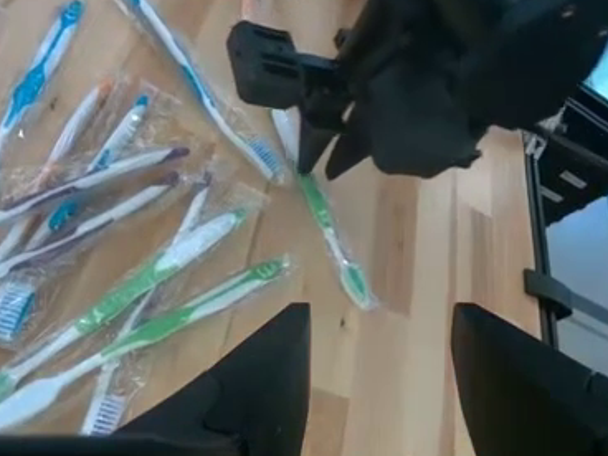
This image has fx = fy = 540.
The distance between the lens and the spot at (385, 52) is 29 cm.
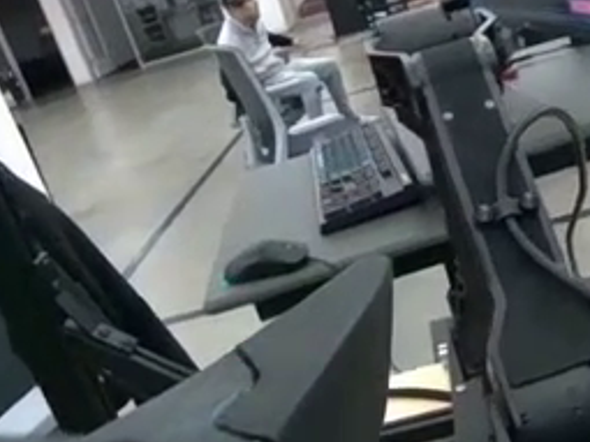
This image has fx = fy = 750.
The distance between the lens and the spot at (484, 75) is 40 cm.
